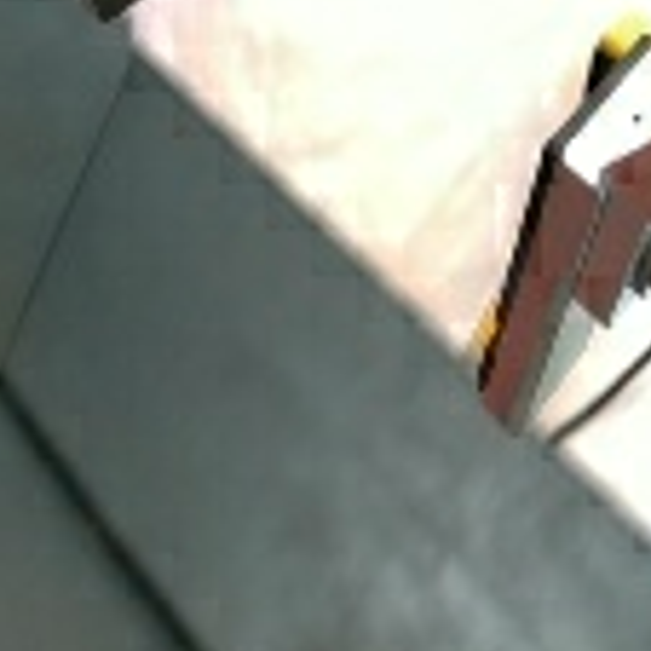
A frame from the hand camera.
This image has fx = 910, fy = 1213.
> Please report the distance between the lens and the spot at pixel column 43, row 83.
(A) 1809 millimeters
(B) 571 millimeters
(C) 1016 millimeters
(B)
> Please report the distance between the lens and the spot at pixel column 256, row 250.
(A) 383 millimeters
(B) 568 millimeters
(B)
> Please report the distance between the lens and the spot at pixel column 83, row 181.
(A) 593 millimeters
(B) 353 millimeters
(A)
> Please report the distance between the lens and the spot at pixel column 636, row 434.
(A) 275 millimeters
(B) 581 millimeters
(B)
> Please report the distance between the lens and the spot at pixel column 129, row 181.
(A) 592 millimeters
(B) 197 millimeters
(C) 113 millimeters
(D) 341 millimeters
(A)
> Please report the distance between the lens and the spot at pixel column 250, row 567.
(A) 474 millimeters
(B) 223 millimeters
(A)
